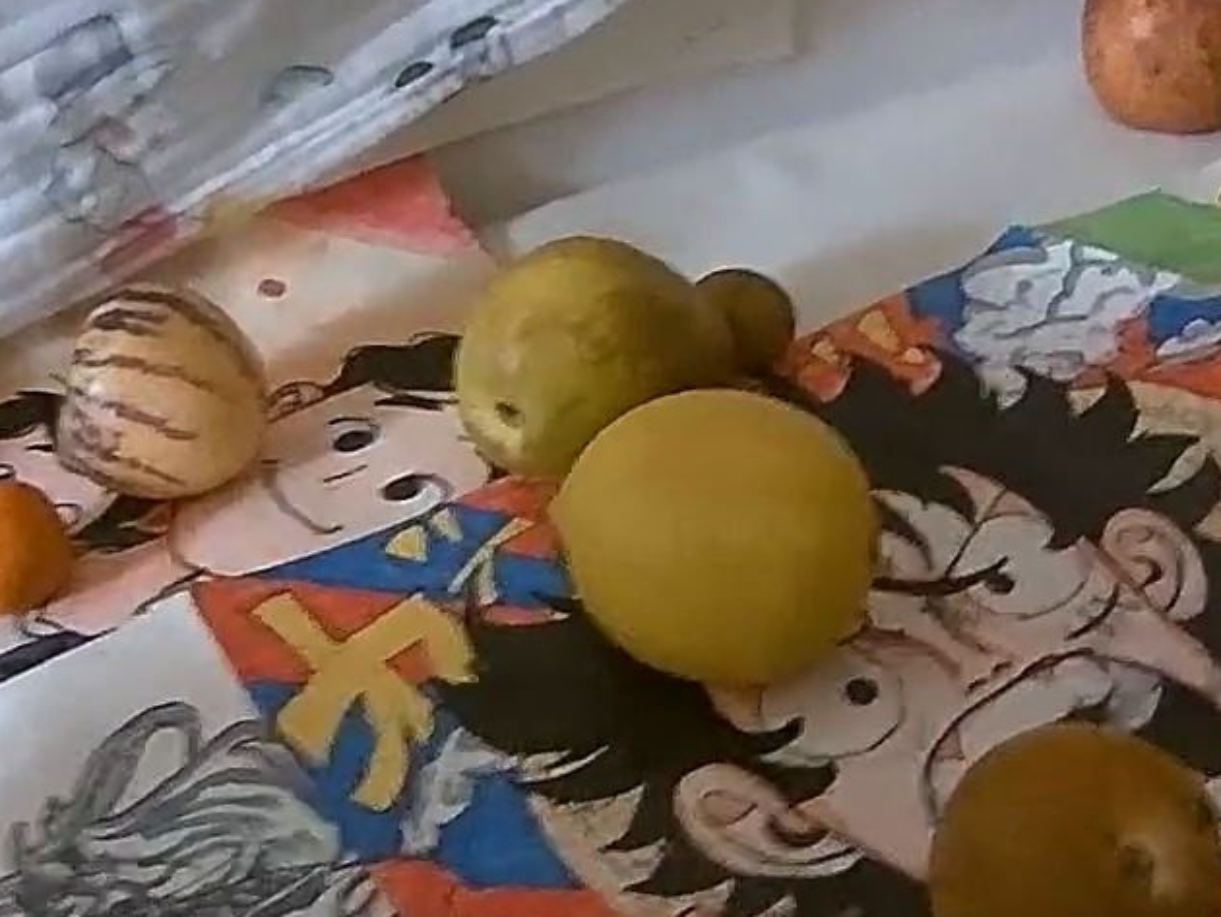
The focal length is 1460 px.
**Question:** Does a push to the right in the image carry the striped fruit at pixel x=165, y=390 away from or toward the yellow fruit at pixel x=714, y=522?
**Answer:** toward

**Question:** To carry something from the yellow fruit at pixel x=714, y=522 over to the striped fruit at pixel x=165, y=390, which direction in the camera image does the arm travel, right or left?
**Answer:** left

